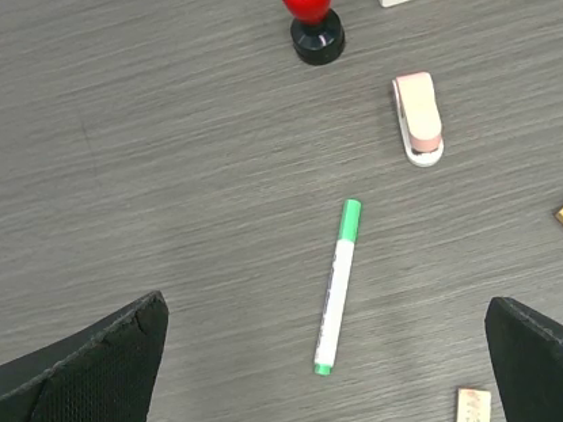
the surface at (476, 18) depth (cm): 41
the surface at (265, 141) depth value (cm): 42
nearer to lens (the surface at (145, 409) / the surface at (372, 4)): surface at (145, 409)
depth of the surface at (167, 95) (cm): 45
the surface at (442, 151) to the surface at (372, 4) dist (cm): 14
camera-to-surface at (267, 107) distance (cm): 42
